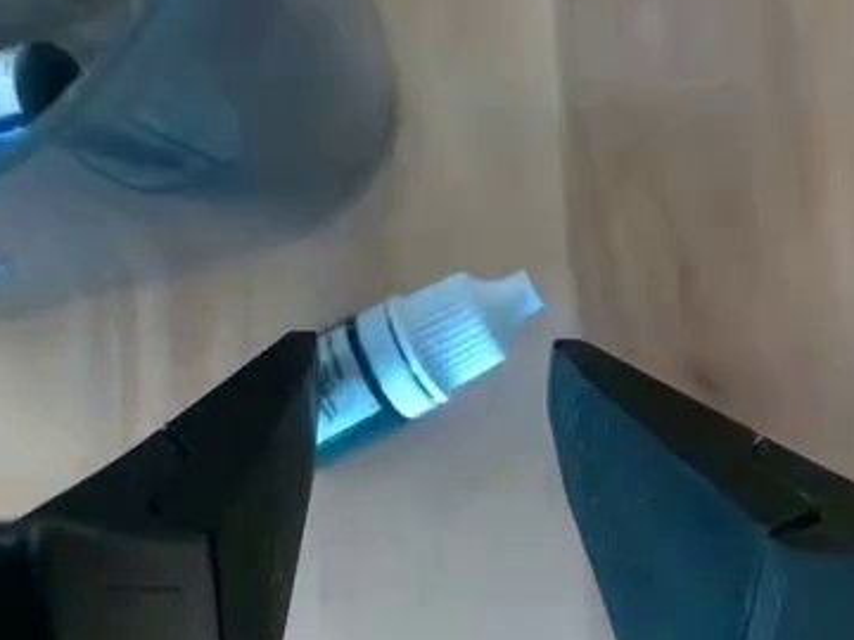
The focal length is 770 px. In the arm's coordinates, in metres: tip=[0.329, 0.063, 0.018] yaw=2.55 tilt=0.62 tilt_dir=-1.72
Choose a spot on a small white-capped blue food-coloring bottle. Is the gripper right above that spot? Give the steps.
Small white-capped blue food-coloring bottle: at (416, 354)
Where the gripper would land: (448, 377)
Offset right in the picture ≈ -0.003 m
Offset up in the picture ≈ 0.002 m
Picture right, in the arm's axes = (cos(yaw), sin(yaw)) = (cos(2.55), sin(2.55)) = (-0.830, 0.558)
Picture up, in the arm's axes = (-sin(yaw), cos(yaw)) = (-0.558, -0.830)
Move = offset right × picture right + offset up × picture up = -0.003 × (-0.830, 0.558) + 0.002 × (-0.558, -0.830) = (0.001, -0.003) m
New position = tip + move = (0.329, 0.063) + (0.001, -0.003) = (0.330, 0.060) m
Length of the move = √(0.001² + (-0.003)²) = 0.003 m
Lined up (within 0.02 m)? 0.003 < 0.02, so yes
